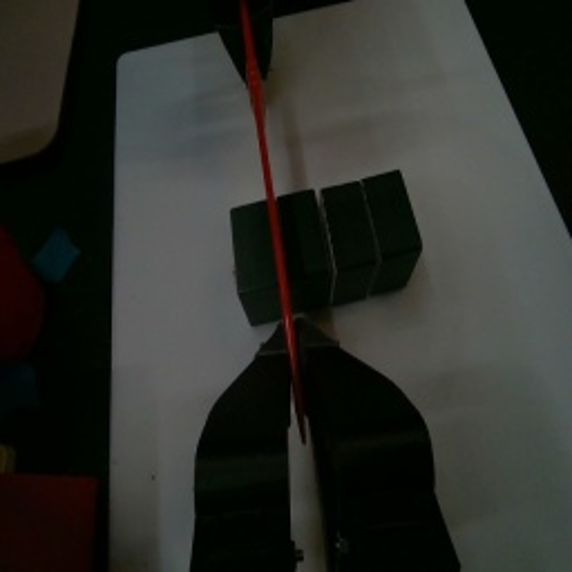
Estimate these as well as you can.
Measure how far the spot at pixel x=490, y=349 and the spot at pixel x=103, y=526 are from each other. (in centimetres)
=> 19.3 cm
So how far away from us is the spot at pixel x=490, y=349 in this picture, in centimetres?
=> 16.7 cm
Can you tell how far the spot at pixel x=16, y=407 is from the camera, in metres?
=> 0.177 m
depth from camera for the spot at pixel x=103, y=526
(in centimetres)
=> 15.6 cm
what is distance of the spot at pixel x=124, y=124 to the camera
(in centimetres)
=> 23.7 cm
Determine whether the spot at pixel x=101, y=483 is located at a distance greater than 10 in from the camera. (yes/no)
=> no
